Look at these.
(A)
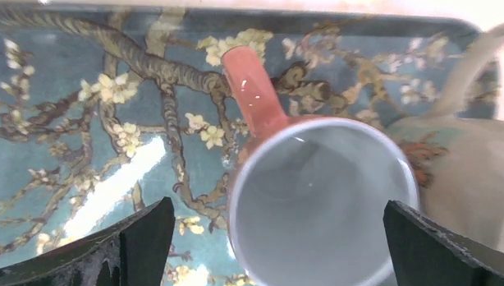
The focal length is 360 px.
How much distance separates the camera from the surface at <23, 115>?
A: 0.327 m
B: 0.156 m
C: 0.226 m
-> C
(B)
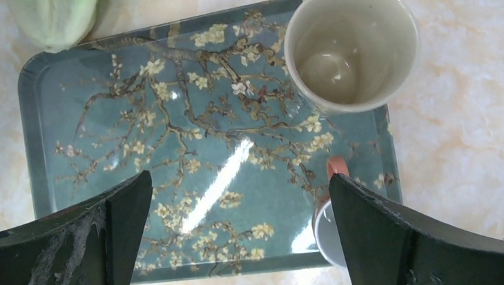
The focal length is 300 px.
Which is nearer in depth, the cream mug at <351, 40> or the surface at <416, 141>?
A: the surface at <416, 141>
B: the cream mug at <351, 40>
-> B
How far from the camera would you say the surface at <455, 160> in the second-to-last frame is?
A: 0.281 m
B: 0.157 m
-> B
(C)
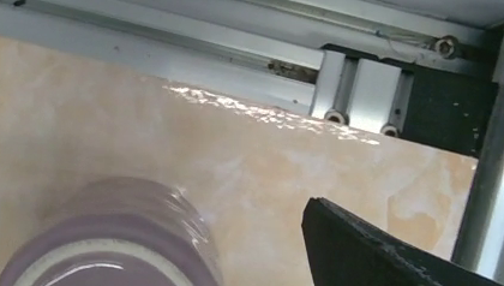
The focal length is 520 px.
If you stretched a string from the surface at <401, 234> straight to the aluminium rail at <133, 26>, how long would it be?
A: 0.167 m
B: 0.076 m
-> A
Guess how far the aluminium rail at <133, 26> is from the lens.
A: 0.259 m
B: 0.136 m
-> A
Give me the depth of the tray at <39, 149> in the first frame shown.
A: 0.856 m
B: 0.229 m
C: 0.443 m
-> B
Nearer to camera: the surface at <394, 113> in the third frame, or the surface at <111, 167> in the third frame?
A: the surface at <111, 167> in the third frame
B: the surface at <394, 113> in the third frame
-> A
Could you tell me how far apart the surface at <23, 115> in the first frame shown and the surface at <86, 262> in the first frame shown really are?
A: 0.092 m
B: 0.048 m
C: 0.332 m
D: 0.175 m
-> D
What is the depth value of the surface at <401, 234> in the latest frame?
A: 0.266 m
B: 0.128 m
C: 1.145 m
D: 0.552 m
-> A
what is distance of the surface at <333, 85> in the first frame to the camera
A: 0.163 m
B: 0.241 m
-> B
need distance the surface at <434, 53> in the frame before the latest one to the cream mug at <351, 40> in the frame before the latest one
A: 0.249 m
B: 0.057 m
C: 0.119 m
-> C
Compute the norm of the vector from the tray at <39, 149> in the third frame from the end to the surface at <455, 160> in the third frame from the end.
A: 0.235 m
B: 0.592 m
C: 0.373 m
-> A
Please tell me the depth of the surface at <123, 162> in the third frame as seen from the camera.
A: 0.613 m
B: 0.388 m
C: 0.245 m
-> C
